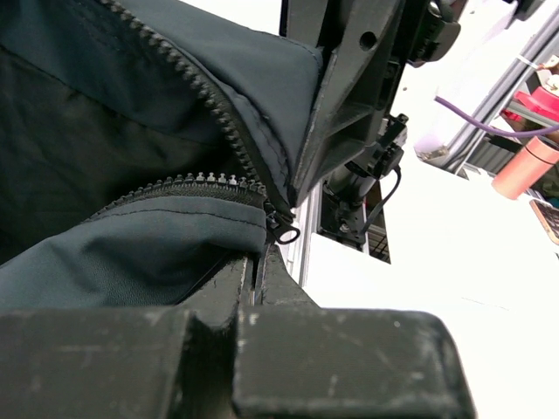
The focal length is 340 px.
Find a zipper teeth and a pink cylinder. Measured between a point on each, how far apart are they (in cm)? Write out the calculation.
Zipper teeth: pixel (241, 185), depth ≈ 12.3 cm
Pink cylinder: pixel (538, 156), depth ≈ 70.7 cm
Difference across the image ≈ 57.6 cm
Depth difference = 70.7 − 12.3 = 58.4 cm
Distance = √(difference across the image² + depth difference²) = √(57.6² + 58.4²) = 82.0 cm
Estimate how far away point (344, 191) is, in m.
0.51
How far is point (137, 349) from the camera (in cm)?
3.2
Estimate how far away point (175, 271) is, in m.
0.12
